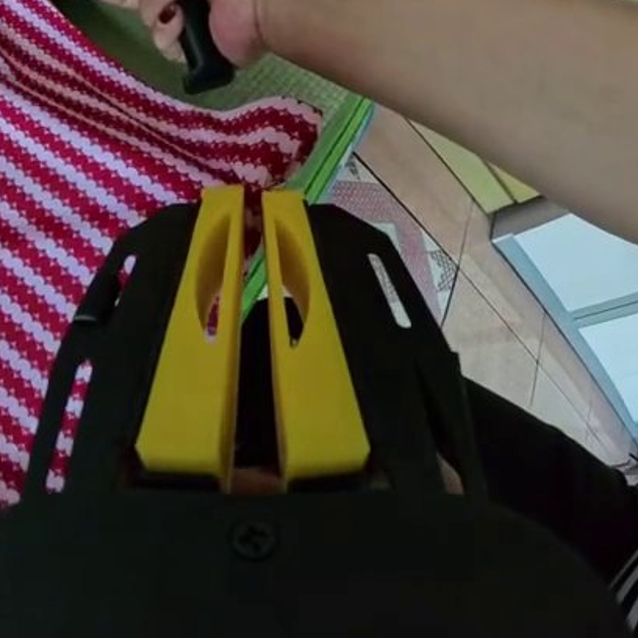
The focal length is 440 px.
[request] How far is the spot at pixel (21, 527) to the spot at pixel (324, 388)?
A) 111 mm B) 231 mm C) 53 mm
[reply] C)
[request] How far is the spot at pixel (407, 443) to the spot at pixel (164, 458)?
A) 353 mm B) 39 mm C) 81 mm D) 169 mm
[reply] B)
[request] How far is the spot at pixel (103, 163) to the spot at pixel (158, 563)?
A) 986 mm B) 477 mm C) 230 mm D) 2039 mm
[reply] C)
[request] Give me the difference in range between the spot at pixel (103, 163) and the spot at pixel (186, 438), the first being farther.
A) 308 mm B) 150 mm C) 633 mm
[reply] B)
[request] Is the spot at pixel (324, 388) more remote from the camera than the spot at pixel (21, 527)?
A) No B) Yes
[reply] B)
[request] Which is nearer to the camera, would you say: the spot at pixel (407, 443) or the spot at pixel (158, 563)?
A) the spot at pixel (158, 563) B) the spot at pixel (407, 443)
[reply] A)
